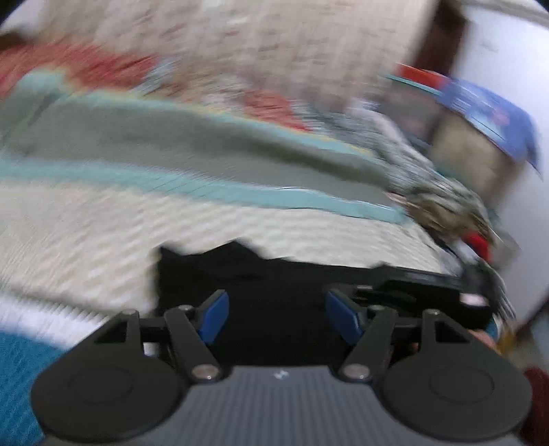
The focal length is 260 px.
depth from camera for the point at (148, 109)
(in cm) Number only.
56.8

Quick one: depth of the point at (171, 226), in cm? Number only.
38.8

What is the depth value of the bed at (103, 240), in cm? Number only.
30.3

